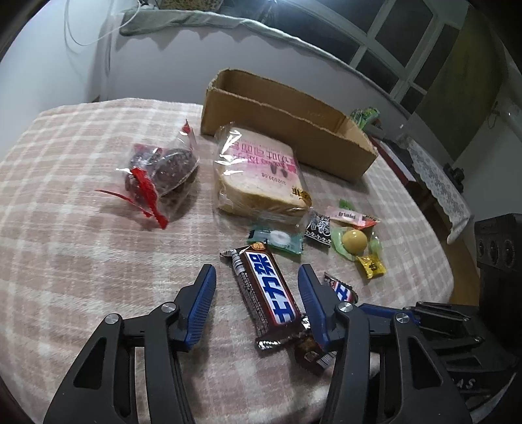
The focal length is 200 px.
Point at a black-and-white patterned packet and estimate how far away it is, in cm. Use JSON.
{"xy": [318, 227], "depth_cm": 19.0}
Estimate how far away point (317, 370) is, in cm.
11.2
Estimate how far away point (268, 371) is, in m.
0.105
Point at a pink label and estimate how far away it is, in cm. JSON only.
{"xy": [258, 173], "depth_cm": 16.9}
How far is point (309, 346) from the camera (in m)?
0.116
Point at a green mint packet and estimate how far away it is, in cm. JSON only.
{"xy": [277, 240], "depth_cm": 16.8}
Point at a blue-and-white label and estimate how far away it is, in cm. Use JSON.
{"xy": [268, 294], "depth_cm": 12.2}
